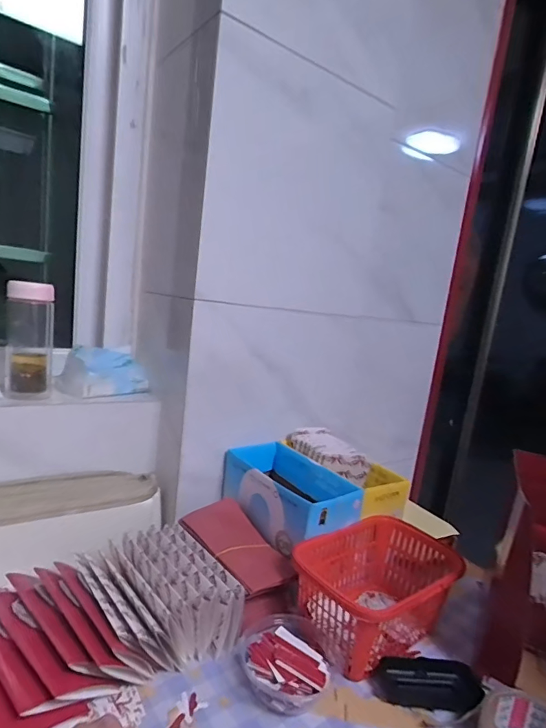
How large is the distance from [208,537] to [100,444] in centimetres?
26.9

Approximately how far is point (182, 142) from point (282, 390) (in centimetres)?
52.6

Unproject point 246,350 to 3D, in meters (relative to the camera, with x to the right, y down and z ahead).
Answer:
(-0.045, -0.022, 0.738)

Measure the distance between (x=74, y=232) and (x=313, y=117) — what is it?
0.49 m

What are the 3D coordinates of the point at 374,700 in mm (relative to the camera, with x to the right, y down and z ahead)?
(112, 372, 475)

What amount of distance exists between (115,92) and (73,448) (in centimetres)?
62.5

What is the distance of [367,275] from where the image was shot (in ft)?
3.26

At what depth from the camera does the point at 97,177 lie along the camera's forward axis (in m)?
0.82

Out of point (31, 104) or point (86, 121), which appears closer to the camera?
point (86, 121)

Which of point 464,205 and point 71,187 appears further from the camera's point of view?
point 464,205

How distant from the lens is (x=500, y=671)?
1.944 ft

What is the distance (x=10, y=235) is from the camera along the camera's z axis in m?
1.85

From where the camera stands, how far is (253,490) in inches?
27.03

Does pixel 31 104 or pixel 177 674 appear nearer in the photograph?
pixel 177 674

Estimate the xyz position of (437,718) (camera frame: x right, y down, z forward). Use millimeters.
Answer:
(176, 380, 462)

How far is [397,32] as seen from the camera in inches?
33.15

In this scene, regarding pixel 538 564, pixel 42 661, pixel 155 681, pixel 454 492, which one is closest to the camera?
pixel 42 661

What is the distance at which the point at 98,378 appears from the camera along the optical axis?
717mm

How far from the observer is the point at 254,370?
75.4 cm

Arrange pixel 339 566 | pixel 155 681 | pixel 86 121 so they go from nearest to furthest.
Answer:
1. pixel 155 681
2. pixel 339 566
3. pixel 86 121

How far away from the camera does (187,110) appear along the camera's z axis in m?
0.84

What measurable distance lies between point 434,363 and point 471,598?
2.224ft

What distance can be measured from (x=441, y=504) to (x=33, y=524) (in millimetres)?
1422
